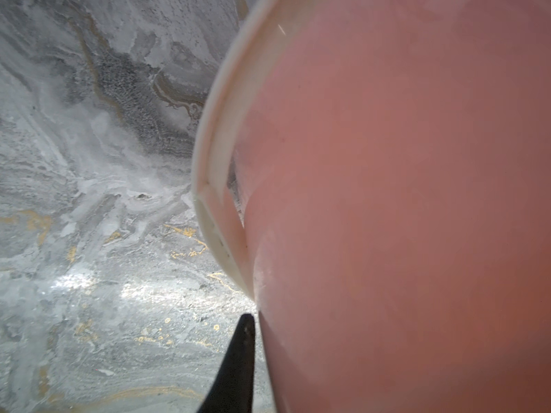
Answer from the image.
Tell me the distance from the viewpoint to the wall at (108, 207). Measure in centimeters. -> 16.0 cm
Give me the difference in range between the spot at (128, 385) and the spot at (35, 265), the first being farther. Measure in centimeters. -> 3.9 cm
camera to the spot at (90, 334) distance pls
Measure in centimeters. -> 17.0 cm
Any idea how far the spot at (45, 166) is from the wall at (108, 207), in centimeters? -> 4.2 cm
